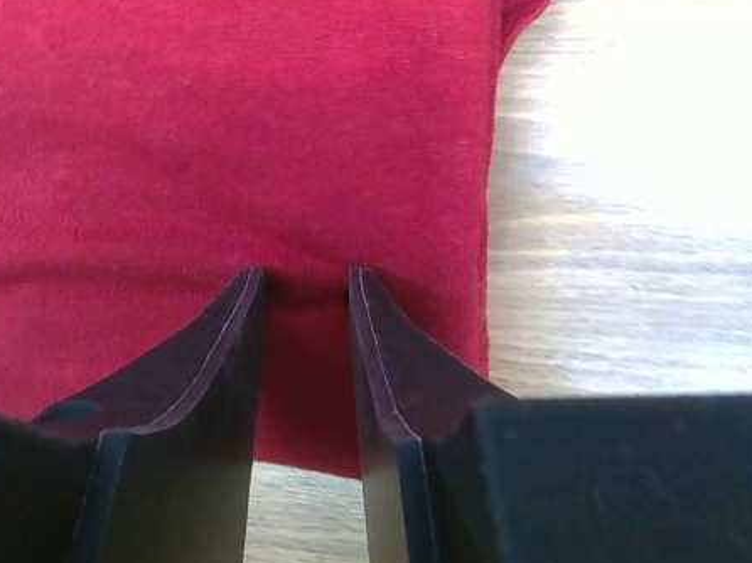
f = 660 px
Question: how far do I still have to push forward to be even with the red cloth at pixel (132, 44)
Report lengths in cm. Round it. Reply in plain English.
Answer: Only counting the approach direction, the red cloth is forward of the fingertip plane by 5cm.

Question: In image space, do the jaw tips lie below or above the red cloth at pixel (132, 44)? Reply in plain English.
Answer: In the photo, the jaw tips are below the red cloth at pixel (132, 44).

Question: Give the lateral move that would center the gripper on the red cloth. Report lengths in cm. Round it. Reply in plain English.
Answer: The side-to-side move that centers the gripper on the red cloth is 4cm left.

